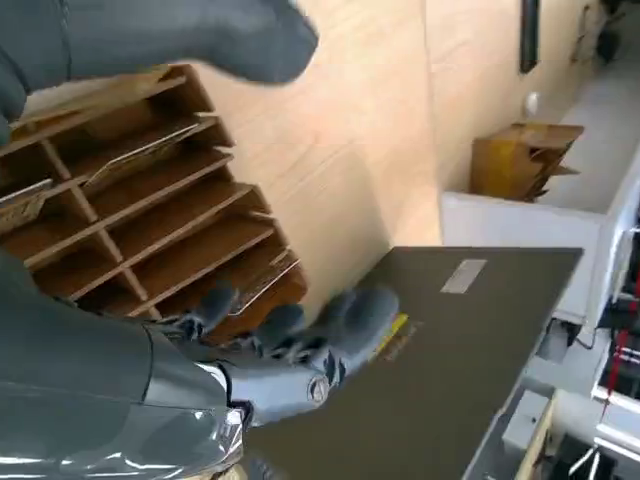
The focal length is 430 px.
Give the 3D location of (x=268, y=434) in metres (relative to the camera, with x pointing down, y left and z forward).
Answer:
(0.193, 0.052, 0.424)

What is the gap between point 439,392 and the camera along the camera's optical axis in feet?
1.25

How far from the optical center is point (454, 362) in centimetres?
40.6

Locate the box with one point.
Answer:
[195, 225]

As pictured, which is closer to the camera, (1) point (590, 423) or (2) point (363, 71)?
(2) point (363, 71)

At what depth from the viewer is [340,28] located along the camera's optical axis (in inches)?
17.20

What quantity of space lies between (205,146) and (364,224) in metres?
0.31

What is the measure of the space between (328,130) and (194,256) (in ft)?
0.78

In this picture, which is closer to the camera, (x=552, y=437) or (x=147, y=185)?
(x=147, y=185)

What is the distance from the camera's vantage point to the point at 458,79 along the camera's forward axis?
2.295 ft

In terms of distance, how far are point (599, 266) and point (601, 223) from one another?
67mm

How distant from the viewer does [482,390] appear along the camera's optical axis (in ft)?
1.20

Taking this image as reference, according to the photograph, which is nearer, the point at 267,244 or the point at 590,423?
the point at 267,244

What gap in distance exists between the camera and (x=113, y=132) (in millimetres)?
273

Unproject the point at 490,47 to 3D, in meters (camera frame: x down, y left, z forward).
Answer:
(-0.332, -0.292, 0.766)

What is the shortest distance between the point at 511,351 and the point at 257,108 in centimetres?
30.8

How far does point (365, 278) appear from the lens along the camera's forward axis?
0.61m

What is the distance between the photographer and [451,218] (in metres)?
0.76
